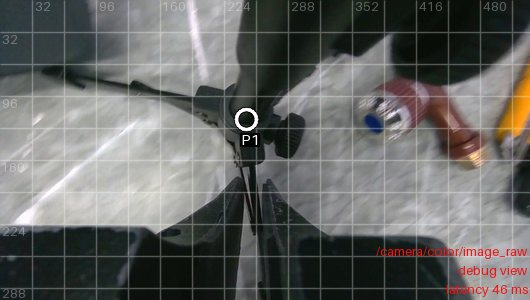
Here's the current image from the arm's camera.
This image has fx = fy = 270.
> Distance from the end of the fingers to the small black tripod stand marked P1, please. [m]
0.052 metres
